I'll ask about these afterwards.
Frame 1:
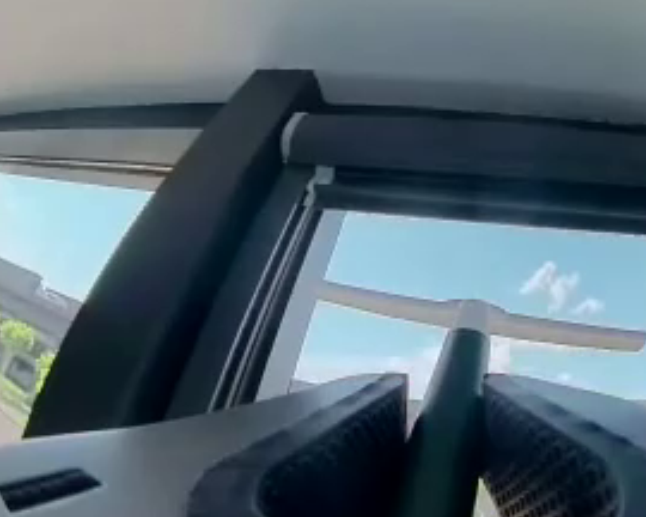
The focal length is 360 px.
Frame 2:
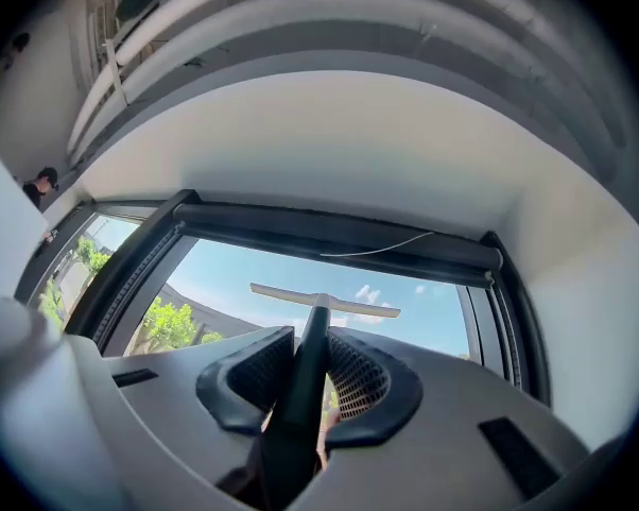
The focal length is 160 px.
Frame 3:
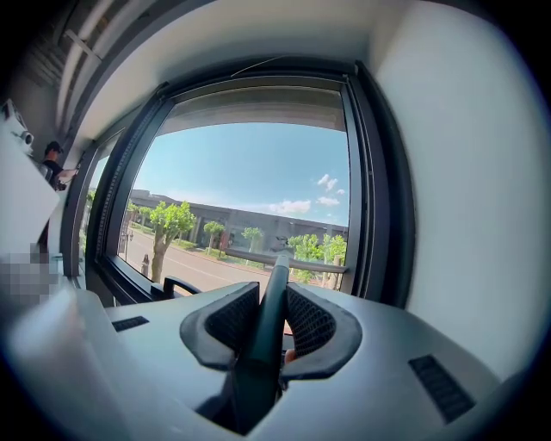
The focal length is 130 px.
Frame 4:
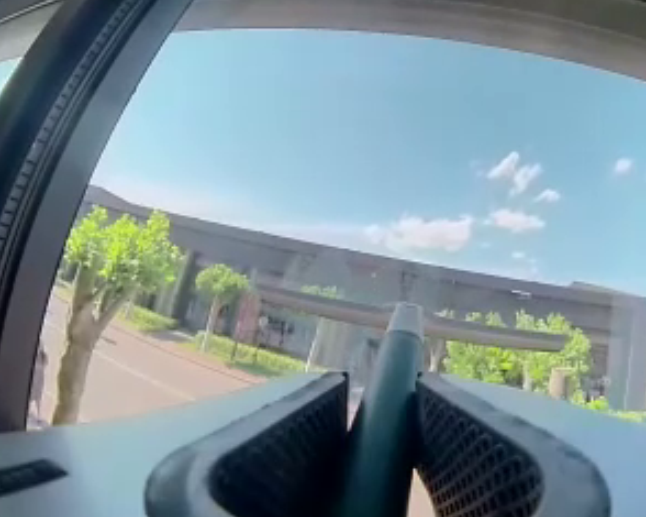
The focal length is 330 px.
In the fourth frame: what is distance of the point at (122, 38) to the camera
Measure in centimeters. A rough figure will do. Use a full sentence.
Measured from the camera, the point at (122, 38) is 36 cm away.
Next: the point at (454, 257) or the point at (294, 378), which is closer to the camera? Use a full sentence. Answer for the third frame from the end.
Weighing the point at (454, 257) against the point at (294, 378) for camera distance, the nearer is the point at (294, 378).
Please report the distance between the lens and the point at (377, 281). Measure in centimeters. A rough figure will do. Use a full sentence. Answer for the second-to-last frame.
The z-distance from the camera to the point at (377, 281) is 16 cm.
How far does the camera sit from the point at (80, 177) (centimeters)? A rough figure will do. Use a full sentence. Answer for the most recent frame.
The z-distance from the camera to the point at (80, 177) is 37 cm.
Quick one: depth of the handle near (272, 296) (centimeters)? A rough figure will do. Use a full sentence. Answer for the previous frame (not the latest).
Measured from the camera, the handle near (272, 296) is 10 cm away.
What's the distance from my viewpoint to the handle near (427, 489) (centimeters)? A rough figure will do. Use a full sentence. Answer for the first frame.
The camera sees the handle near (427, 489) at a depth of 9 cm.
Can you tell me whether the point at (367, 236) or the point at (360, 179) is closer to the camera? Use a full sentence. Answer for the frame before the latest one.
Of the point at (367, 236) and the point at (360, 179), the lower depth value goes to the point at (367, 236).
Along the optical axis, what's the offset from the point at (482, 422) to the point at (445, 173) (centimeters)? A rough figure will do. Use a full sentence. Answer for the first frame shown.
The depth of the point at (445, 173) exceeds that of the point at (482, 422) by 17 cm.
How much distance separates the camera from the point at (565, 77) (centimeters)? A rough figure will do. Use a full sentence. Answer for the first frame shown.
Seen from the camera, the point at (565, 77) lies at a depth of 27 cm.
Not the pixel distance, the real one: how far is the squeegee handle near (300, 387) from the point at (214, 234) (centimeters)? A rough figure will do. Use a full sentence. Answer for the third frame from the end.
The distance of the squeegee handle near (300, 387) from the point at (214, 234) is about 36 cm.
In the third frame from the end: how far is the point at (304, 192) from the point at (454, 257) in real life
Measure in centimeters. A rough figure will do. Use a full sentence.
The 3D distance between the point at (454, 257) and the point at (304, 192) comes to 36 cm.
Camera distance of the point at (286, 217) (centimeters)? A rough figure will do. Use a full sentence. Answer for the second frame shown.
The distance from the camera to the point at (286, 217) is 31 cm.
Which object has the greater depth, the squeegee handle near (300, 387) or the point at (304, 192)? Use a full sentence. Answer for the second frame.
Of the pair the squeegee handle near (300, 387) and the point at (304, 192), the one farther out is the point at (304, 192).
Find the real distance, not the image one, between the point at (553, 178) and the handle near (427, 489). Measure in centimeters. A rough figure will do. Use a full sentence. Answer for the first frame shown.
A string stretched from the point at (553, 178) to the handle near (427, 489) would measure 25 cm.
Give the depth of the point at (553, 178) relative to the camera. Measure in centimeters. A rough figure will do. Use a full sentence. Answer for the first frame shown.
The range from the camera to the point at (553, 178) is 24 cm.
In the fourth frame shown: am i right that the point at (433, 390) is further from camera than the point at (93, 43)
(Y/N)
N.
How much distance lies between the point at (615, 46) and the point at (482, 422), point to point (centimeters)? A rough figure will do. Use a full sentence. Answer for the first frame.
The Euclidean distance from the point at (615, 46) to the point at (482, 422) measures 34 cm.
